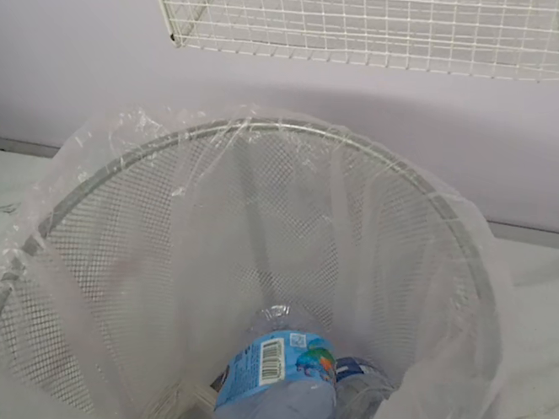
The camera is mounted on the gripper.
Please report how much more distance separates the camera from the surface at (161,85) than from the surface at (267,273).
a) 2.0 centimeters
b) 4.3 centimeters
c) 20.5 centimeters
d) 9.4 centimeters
c
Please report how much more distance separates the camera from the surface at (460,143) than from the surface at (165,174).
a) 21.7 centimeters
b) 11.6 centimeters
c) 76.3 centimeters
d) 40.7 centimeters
a
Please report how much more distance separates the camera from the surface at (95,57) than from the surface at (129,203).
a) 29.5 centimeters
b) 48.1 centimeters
a
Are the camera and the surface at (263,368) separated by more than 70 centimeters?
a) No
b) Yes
a
